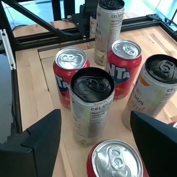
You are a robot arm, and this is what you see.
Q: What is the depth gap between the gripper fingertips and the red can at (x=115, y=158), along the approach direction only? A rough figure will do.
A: 4 cm
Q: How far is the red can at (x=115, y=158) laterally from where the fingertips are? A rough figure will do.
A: right: 2 cm
